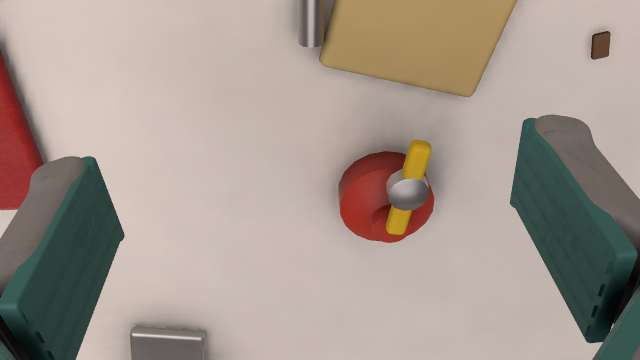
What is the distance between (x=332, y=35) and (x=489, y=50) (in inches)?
2.93

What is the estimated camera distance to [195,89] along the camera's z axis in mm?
282

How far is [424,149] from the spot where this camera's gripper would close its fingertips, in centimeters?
13.2

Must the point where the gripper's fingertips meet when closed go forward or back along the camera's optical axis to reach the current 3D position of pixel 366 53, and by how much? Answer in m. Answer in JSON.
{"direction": "forward", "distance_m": 0.129}

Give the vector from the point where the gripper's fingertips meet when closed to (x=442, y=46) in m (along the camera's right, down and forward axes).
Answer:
(0.059, -0.061, 0.129)

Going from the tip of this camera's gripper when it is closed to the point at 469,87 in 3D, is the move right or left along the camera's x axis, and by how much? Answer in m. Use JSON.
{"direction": "right", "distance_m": 0.075}

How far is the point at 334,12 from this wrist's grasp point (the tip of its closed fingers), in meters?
0.14

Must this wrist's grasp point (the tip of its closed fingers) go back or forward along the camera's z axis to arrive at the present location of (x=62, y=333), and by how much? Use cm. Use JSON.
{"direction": "back", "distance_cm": 2.9}

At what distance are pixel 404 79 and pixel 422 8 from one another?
0.116 feet

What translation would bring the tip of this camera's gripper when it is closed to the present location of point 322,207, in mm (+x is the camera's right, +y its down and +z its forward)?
(3, 17, 195)

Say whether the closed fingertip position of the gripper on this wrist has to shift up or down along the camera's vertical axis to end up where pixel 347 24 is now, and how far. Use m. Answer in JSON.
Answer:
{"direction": "up", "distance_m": 0.069}

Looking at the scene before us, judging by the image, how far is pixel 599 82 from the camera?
289 millimetres

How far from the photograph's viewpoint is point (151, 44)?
26.7cm

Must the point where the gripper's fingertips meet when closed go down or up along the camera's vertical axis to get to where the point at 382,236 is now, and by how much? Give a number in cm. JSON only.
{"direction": "down", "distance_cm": 3.0}

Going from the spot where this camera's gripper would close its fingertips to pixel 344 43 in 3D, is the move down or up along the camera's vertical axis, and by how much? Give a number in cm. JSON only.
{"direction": "up", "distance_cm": 6.2}

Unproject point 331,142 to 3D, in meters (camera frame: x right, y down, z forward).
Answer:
(0.006, -0.020, 0.304)

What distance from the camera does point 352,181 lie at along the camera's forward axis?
30.3 centimetres

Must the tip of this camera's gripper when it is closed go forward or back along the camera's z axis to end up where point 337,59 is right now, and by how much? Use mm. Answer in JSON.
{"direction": "forward", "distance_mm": 130}

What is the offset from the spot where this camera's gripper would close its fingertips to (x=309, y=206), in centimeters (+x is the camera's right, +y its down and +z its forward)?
(-0.4, 1.6, 19.4)

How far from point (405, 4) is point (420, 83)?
41mm
